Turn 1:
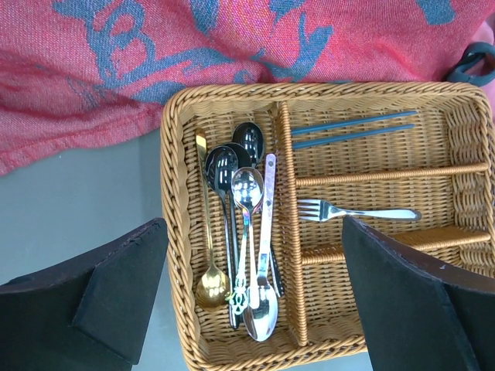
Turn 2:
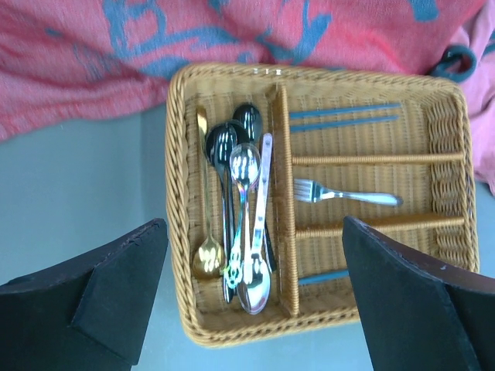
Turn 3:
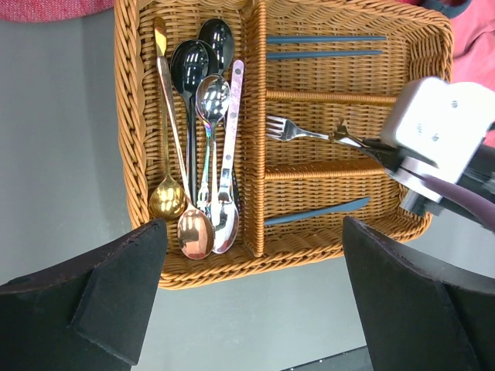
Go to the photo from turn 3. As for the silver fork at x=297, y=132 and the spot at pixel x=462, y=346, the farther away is the silver fork at x=297, y=132.
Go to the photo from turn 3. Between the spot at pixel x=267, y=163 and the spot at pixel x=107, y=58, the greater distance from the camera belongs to the spot at pixel x=267, y=163.
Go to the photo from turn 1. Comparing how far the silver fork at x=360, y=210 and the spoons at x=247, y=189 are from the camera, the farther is the silver fork.
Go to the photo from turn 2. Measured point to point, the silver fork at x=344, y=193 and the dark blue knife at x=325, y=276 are 113 millimeters apart.
